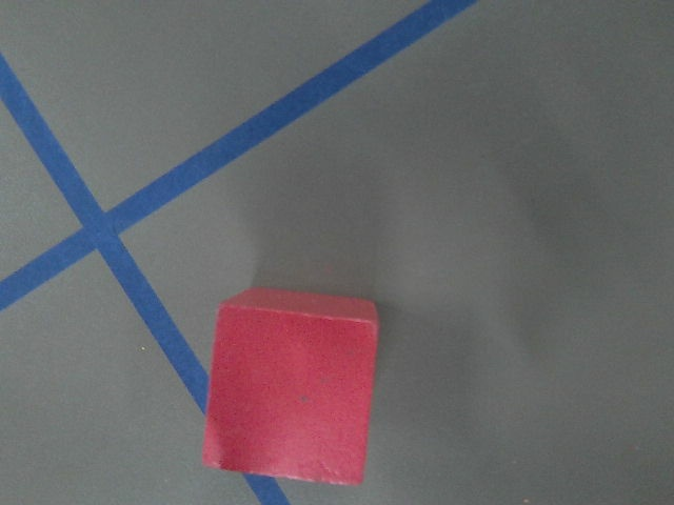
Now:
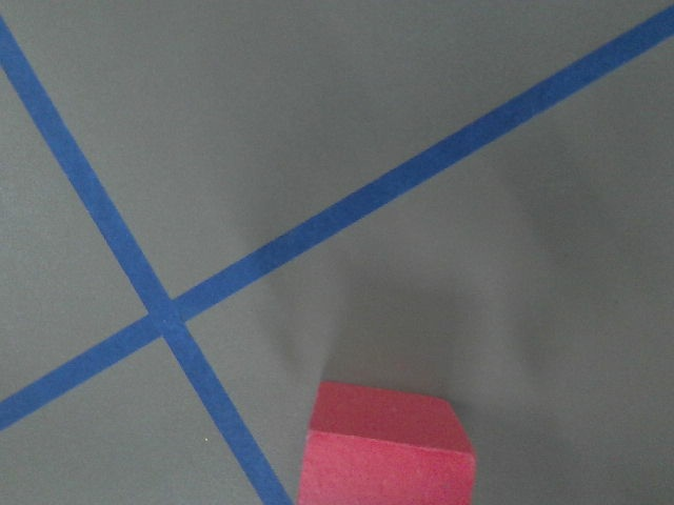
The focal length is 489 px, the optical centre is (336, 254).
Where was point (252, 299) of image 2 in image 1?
[182, 209]
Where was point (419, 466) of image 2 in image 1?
[323, 333]
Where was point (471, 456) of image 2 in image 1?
[371, 320]
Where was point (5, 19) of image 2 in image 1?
out of view
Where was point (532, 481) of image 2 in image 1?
[458, 378]
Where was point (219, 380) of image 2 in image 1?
[153, 289]
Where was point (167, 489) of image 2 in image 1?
[108, 398]
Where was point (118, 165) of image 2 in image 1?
[49, 83]
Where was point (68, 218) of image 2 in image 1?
[3, 136]
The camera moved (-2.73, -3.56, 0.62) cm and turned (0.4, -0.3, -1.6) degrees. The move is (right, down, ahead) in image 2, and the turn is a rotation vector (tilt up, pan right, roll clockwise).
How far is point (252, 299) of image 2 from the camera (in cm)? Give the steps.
Match in image 1: (182, 209)
Lens distortion: small
Without the rotation = (182, 209) rotated by (-0.4, 0.3, 1.6) degrees = (186, 208)
Parallax in y = 208 - 299 = -91 px
Pixels from centre = 208 - 254 = -46 px
Depth = (focal length * move down - pixels from centre * move ahead) / parallax = (489 * (-3.56) - (-46) * 0.62) / (-91) = (-1740.84 - (-28.52)) / (-91) = -1712.32 / (-91) = 18.8 cm
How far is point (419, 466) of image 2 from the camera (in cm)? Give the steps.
Match in image 1: (323, 333)
Lens distortion: small
Without the rotation = (323, 333) rotated by (-0.4, 0.3, 1.6) degrees = (323, 336)
Parallax in y = 336 - 466 = -130 px
Pixels from centre = 336 - 254 = 82 px
Depth = (focal length * move down - pixels from centre * move ahead) / parallax = (489 * (-3.56) - 82 * 0.62) / (-130) = (-1740.84 - 50.84) / (-130) = -1791.68 / (-130) = 13.8 cm
